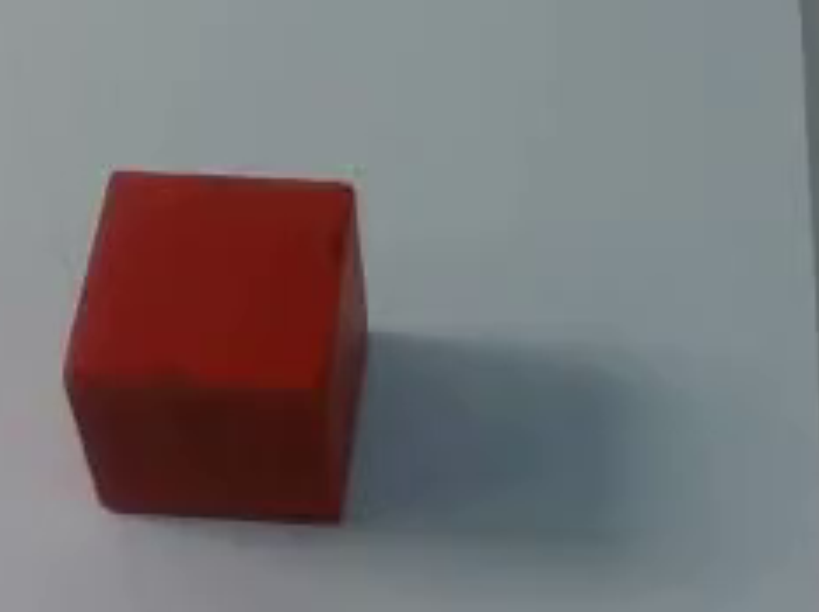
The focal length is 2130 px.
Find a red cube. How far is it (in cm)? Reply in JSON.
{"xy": [218, 344], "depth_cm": 40.0}
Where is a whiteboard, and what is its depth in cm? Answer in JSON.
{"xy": [516, 82], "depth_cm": 51.4}
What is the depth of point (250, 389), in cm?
39.6
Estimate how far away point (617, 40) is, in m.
0.52
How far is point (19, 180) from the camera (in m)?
0.50
